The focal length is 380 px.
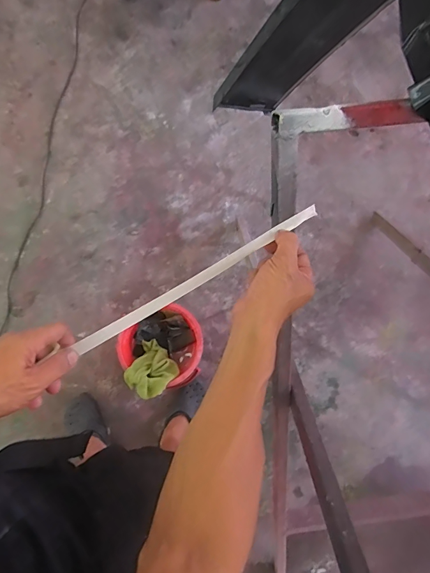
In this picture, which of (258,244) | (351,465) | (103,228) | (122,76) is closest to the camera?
(258,244)

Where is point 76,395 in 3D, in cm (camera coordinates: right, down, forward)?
(-46.2, 36.6, 127.9)

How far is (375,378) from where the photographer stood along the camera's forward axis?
1335 mm

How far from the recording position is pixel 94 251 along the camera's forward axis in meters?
1.430

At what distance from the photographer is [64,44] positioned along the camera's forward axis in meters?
1.602

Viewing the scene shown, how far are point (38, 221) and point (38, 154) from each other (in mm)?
286

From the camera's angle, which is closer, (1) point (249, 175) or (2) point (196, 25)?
(1) point (249, 175)

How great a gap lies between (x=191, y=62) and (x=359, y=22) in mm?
871

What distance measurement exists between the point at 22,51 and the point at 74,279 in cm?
103.8

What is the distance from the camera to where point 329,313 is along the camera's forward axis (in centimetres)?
139.2

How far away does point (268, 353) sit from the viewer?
400 mm

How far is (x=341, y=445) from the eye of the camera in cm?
129.0

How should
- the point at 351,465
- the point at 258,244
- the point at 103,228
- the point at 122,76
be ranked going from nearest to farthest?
the point at 258,244, the point at 351,465, the point at 103,228, the point at 122,76

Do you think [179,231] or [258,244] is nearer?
[258,244]

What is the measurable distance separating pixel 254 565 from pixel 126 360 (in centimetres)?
76.2

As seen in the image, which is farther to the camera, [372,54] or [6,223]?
[372,54]

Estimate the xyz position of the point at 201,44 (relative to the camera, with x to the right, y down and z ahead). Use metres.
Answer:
(-0.060, -1.059, 1.673)

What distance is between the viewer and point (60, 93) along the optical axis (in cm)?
157.7

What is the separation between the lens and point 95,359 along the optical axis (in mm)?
1330

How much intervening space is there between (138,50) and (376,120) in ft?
4.826

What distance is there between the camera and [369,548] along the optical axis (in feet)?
4.094

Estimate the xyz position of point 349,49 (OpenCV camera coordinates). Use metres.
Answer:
(0.602, -1.062, 1.715)

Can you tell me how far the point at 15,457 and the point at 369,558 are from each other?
4.285 ft
